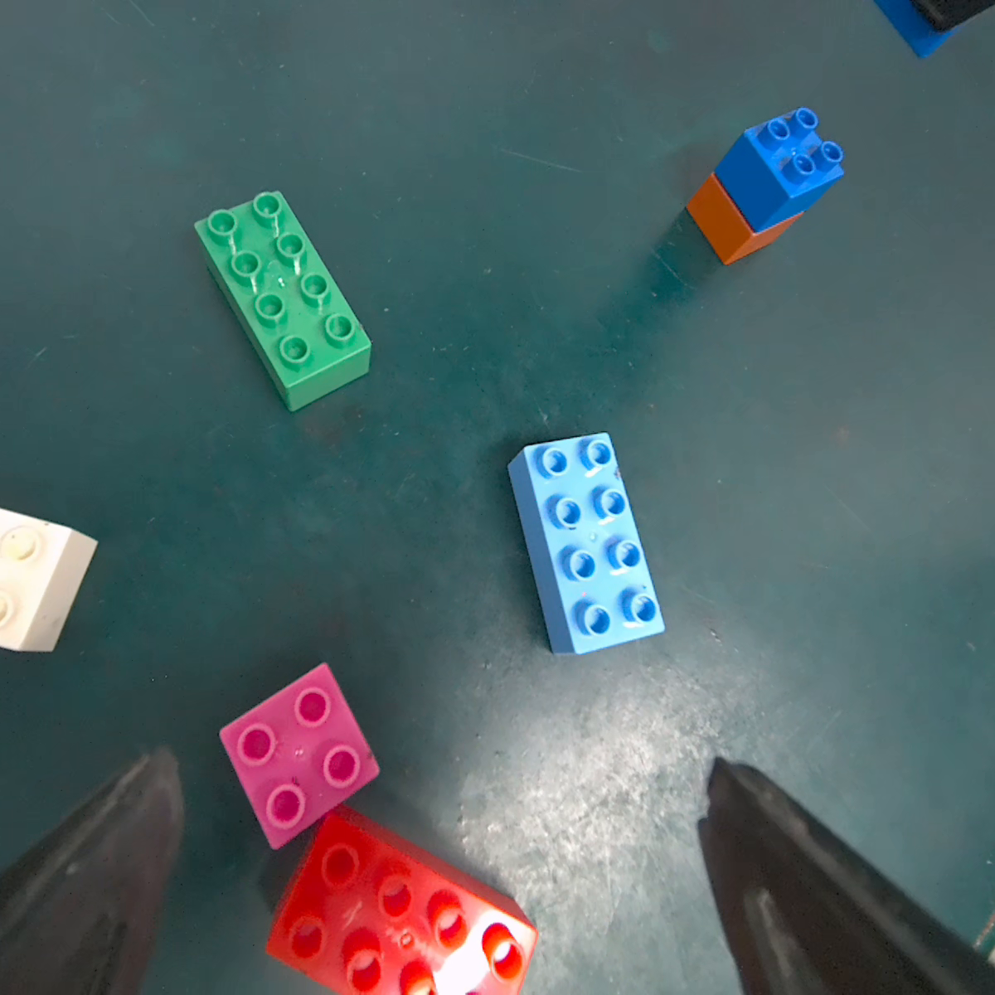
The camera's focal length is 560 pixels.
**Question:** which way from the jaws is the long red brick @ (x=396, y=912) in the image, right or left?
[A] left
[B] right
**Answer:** [A] left

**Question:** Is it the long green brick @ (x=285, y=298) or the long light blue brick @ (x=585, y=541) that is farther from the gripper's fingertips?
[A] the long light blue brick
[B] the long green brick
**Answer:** [B] the long green brick

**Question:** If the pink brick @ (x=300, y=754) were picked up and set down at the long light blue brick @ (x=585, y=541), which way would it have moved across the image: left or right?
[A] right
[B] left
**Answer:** [A] right

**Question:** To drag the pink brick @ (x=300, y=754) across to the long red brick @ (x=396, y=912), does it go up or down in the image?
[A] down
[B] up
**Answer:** [A] down

